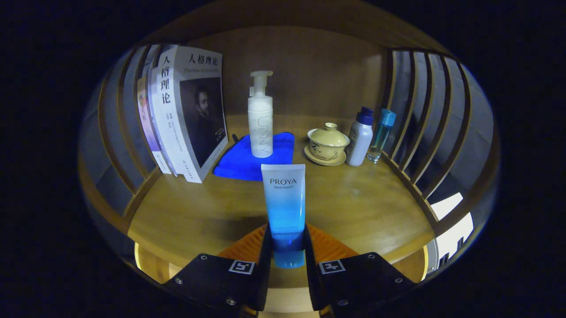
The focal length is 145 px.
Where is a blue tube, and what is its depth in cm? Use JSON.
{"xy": [284, 198], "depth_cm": 11.0}
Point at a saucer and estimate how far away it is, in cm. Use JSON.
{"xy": [326, 162], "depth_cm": 27.0}
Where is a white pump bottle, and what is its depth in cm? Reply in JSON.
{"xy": [260, 117], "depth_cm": 21.9}
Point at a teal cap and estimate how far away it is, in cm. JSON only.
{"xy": [387, 117], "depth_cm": 23.6}
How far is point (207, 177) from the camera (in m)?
0.236
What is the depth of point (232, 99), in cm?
28.6
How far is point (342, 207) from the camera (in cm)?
19.9
